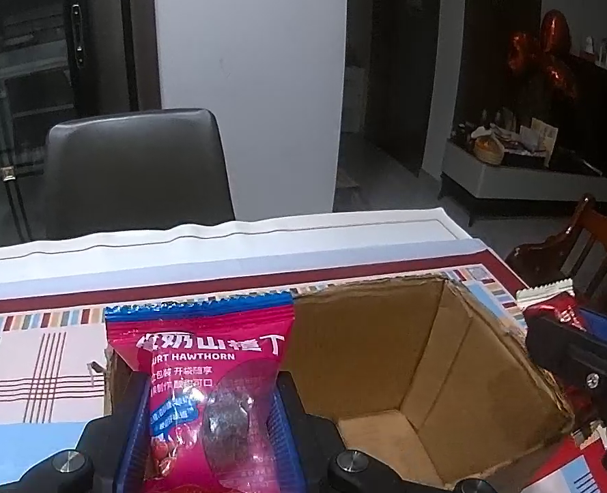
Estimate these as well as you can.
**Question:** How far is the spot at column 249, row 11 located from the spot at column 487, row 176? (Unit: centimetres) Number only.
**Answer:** 158.5

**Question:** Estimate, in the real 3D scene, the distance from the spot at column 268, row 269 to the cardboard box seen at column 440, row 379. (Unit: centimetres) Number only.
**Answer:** 28.7

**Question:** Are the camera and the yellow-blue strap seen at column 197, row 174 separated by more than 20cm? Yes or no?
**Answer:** no yellow-blue strap visible

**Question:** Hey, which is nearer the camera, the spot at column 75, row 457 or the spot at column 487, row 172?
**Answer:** spot at column 75, row 457

